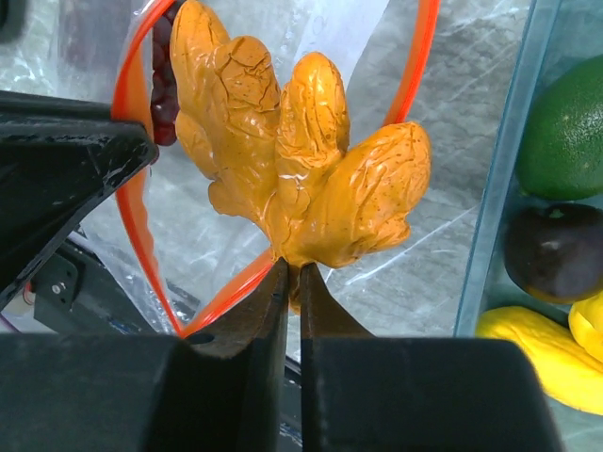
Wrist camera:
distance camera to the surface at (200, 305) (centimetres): 37
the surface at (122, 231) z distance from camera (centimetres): 37
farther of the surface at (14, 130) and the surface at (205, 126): surface at (205, 126)
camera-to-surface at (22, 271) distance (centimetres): 10
